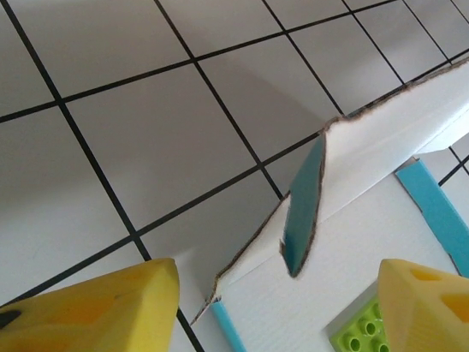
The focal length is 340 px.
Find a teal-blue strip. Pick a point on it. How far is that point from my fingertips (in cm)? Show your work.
Where the fingertips would meet: pixel (277, 275), depth ≈ 9.4 cm
Teal-blue strip: pixel (451, 231), depth ≈ 28.6 cm
Forward = object depth − fingertip depth = 28.6 − 9.4 = 19.2 cm
Right of the fingertips ≈ 15.1 cm
Down from the fingertips ≈ 3.4 cm
Distance = √(forward² + right² + down²) = √(19.2² + 15.1² + 3.4²) = 24.7 cm
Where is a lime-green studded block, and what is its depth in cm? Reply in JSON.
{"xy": [362, 337], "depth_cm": 22.4}
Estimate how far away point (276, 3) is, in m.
0.33
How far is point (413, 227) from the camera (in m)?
0.29
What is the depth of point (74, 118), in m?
0.22
